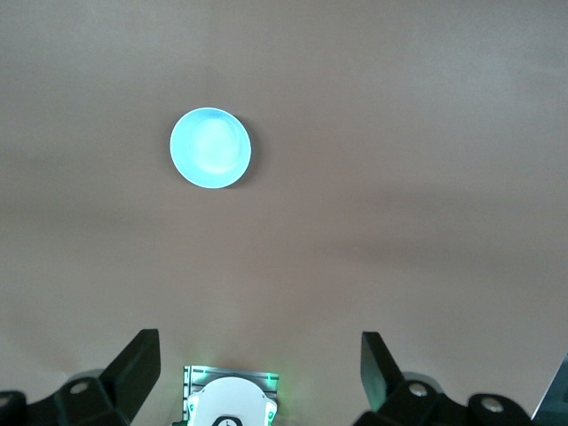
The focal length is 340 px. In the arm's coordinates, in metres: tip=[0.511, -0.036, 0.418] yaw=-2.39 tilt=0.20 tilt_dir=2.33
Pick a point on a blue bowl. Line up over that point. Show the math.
Blue bowl: pixel (209, 142)
Where the gripper would land: (276, 170)
Offset right in the image ≈ -0.106 m
Offset up in the image ≈ 0.047 m
Image right, in the arm's axes = (cos(yaw), sin(yaw)) = (cos(-2.39), sin(-2.39)) = (-0.731, -0.683)
Image up, in the arm's axes = (-sin(yaw), cos(yaw)) = (0.683, -0.731)
Move = offset right · image right + offset up · image up = -0.106 · (-0.731, -0.683) + 0.047 · (0.683, -0.731) = (0.110, 0.038) m
Goal = tip + move = (0.511, -0.036) + (0.110, 0.038) = (0.621, 0.002) m
Distance to move = √(0.110² + 0.038²) = 0.116 m
Lined up before moving (within 0.02 m)? 0.116 ≥ 0.02, so no
